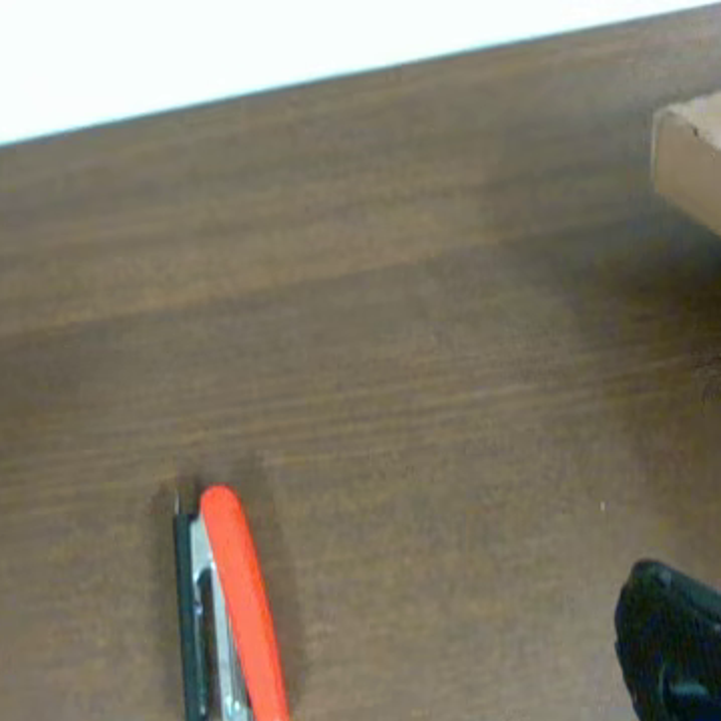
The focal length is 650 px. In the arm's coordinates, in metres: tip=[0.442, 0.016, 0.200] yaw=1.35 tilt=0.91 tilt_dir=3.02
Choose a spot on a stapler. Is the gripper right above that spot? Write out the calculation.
Stapler: at (235, 693)
Going straight down, the gripper lands at: (362, 645)
Offset right in the picture ≈ -0.053 m
Offset up in the picture ≈ -0.020 m
Picture right, in the arm's axes = (cos(yaw), sin(yaw)) = (cos(1.35), sin(1.35)) = (0.219, 0.976)
Picture up, in the arm's axes = (-sin(yaw), cos(yaw)) = (-0.976, 0.219)
Move = offset right × picture right + offset up × picture up = -0.053 × (0.219, 0.976) + (-0.020) × (-0.976, 0.219) = (0.008, -0.056) m
New position = tip + move = (0.442, 0.016) + (0.008, -0.056) = (0.450, -0.040) m
Length of the move = √(0.008² + (-0.056)²) = 0.057 m
Lined up (within 0.02 m)? 0.057 ≥ 0.02, so no
